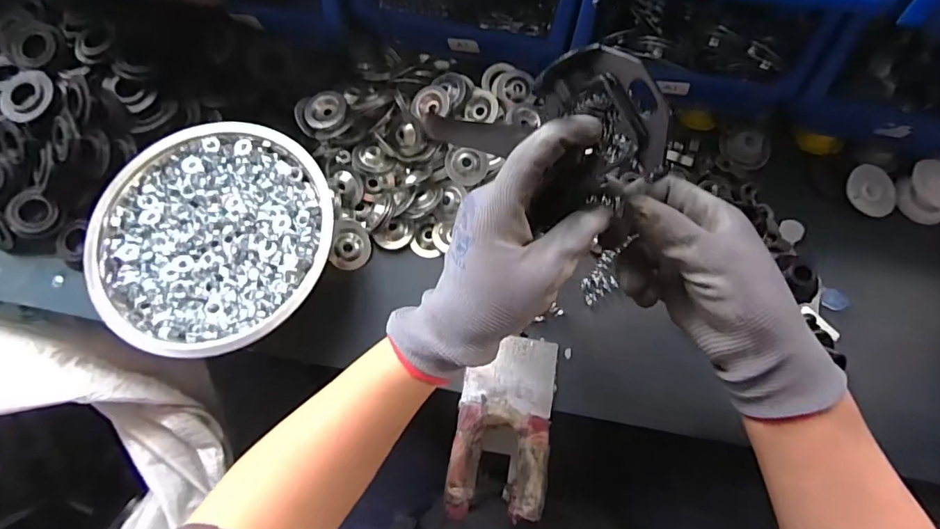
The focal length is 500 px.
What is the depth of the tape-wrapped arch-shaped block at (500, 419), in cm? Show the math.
Endpoints: (531, 338), (513, 522)
Physical span ≈ 14.8 cm
Apparent span = √((531 − 513)² + (522 − 338)²) = 185 px
Distance = focal length × physical span ÷ apparent span = 500 × 14.8 ÷ 185 = 40.0 cm
